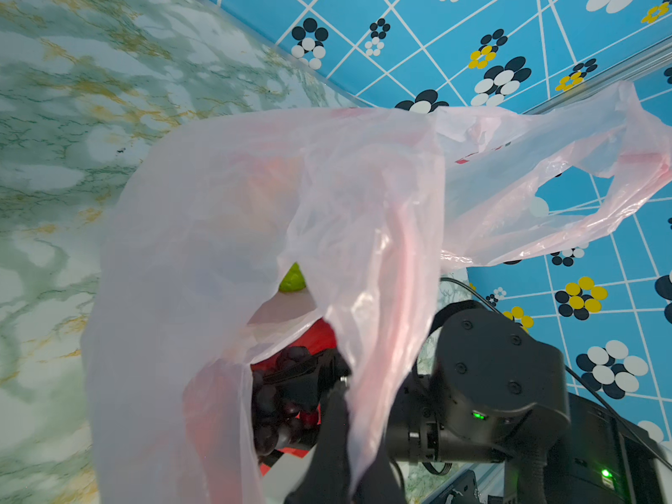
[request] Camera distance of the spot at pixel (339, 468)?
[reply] Maybe 2.7 inches.
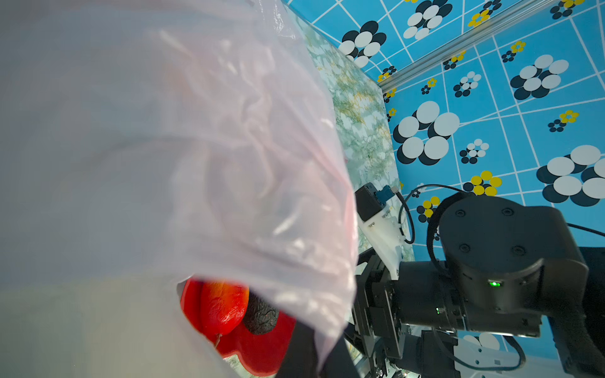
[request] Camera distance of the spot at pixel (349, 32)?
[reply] Maybe 24.9 inches.
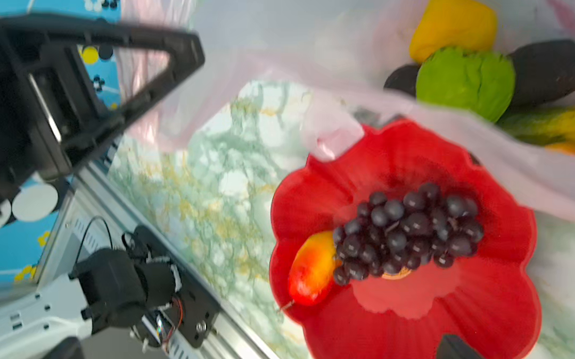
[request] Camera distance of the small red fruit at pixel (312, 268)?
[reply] Maybe 15.4 inches.
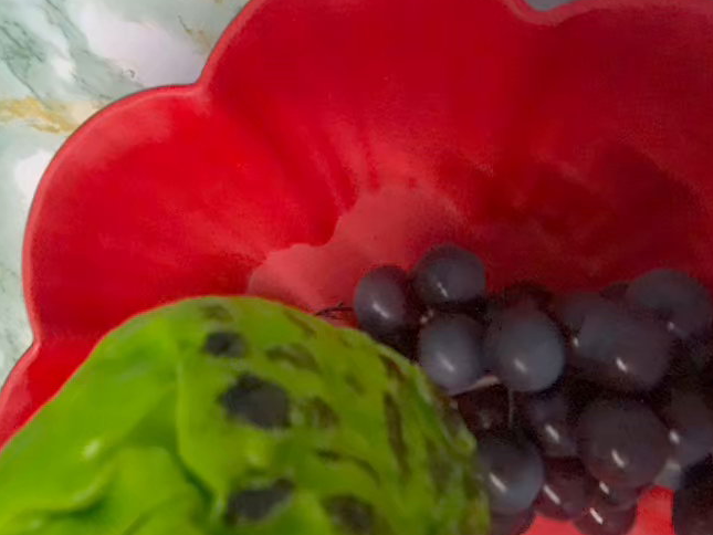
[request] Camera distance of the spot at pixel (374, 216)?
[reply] Maybe 9.5 inches.
